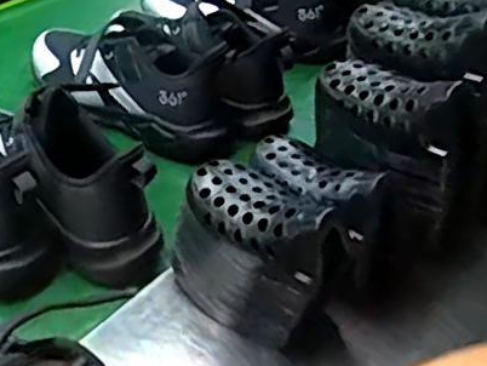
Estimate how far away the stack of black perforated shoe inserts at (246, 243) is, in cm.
53.1
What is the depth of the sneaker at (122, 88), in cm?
84.3
